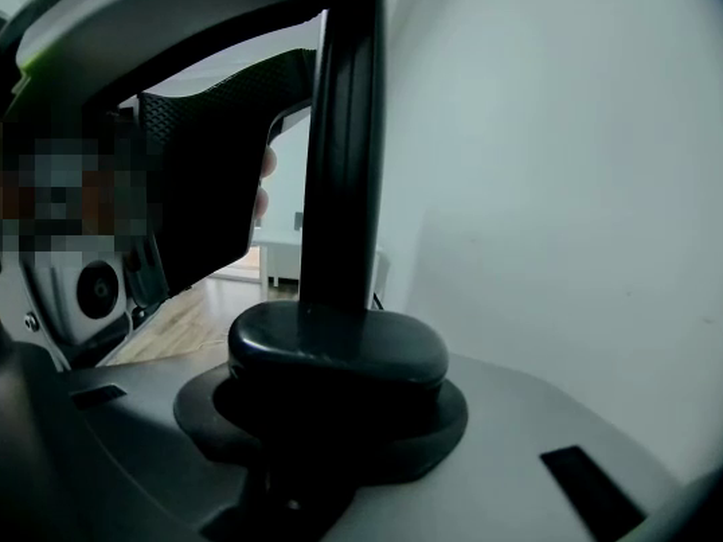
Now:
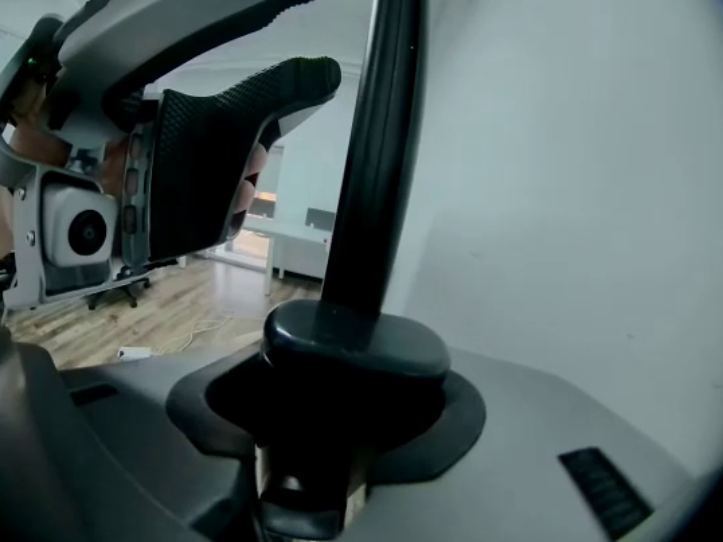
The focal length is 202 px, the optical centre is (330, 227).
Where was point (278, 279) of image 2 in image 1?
[274, 287]
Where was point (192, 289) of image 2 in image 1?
[189, 310]
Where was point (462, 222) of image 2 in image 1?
[456, 210]
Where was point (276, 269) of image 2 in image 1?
[270, 278]
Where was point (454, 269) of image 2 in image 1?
[454, 255]
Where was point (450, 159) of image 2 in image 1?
[436, 151]
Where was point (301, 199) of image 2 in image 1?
[288, 203]
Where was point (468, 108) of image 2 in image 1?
[449, 101]
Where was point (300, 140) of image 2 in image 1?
[279, 144]
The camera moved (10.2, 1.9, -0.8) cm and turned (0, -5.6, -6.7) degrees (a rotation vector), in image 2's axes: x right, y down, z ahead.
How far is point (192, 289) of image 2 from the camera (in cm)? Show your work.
In image 1: (189, 310)
Lens distortion: too large to triangulate
Estimated depth ≈ 168.3 cm
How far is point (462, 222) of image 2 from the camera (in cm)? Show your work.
In image 1: (456, 210)
Lens distortion: too large to triangulate
Estimated depth ≈ 89.4 cm
